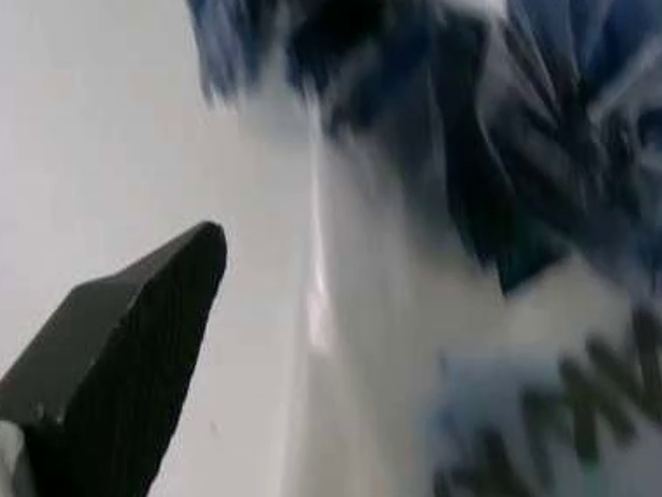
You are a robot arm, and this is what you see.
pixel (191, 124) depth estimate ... 20 centimetres
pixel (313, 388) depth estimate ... 19 centimetres
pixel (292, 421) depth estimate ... 21 centimetres
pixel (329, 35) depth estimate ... 14 centimetres
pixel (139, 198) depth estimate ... 22 centimetres
